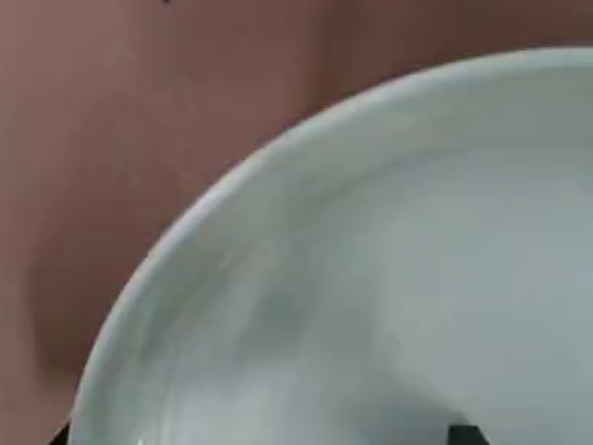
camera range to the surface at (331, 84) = 12.9 centimetres
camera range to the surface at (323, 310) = 13.9 centimetres
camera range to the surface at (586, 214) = 13.1 centimetres
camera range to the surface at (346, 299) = 13.8 centimetres
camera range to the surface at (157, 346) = 13.4 centimetres
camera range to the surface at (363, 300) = 13.8 centimetres
